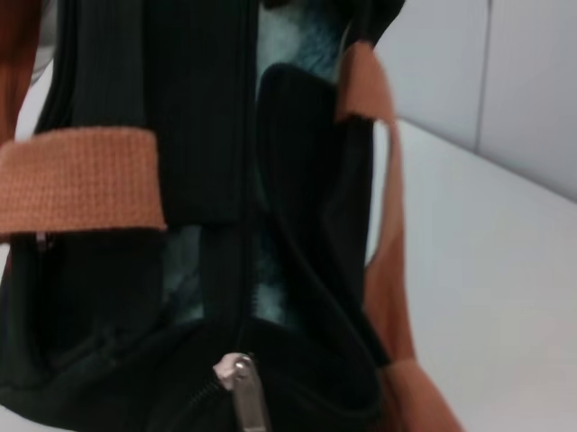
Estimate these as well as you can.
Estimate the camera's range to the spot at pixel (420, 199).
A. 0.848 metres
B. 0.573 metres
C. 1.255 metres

B. 0.573 metres

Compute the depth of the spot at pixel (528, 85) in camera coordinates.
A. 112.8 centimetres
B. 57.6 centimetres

B. 57.6 centimetres

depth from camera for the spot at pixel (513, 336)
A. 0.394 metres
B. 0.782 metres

A. 0.394 metres

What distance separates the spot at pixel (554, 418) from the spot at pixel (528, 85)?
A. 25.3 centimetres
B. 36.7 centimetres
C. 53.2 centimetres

B. 36.7 centimetres

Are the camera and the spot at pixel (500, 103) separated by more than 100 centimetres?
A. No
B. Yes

A. No

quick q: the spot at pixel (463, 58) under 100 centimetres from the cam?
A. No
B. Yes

B. Yes

